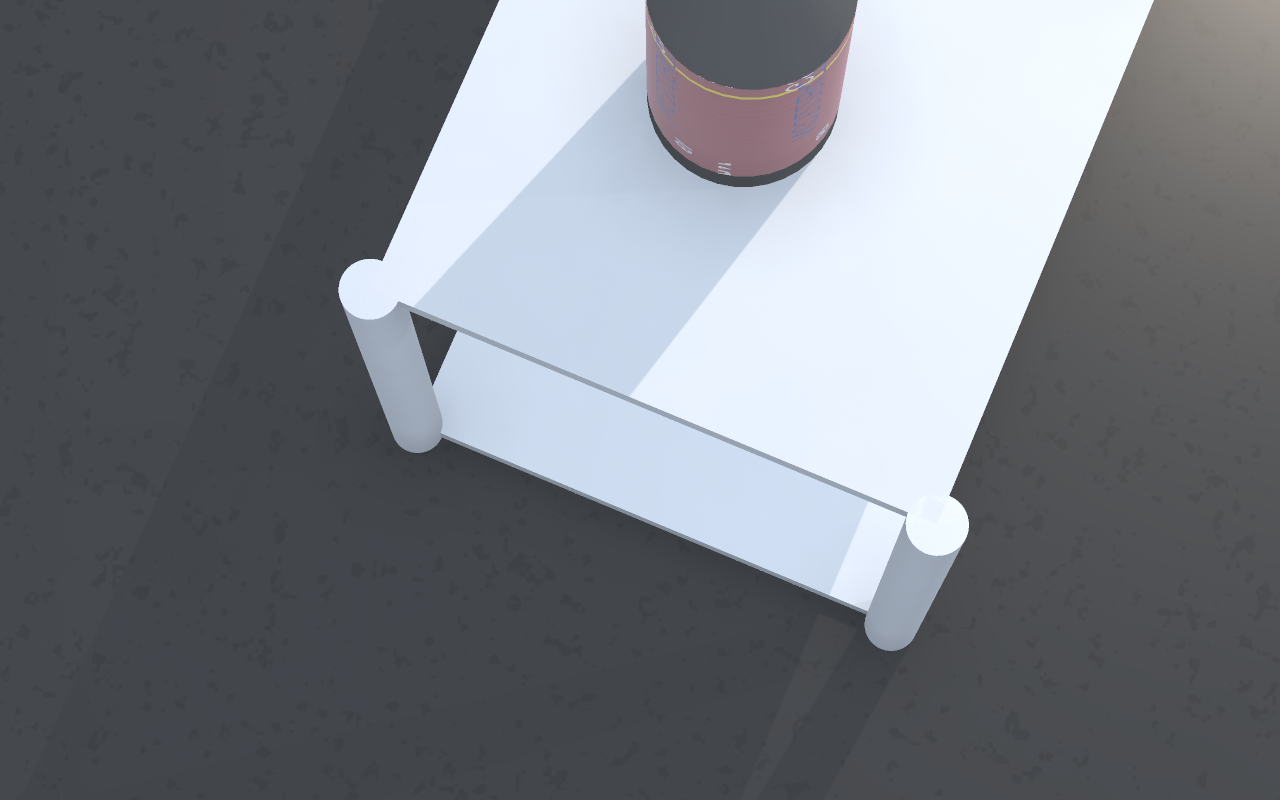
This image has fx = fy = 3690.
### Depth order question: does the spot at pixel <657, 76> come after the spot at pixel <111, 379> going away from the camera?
no

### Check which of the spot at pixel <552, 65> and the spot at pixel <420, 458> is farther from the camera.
the spot at pixel <420, 458>

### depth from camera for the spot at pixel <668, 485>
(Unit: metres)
approx. 1.52 m

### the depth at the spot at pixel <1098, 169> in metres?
approx. 1.56 m

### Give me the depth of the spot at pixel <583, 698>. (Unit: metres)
approx. 1.52 m

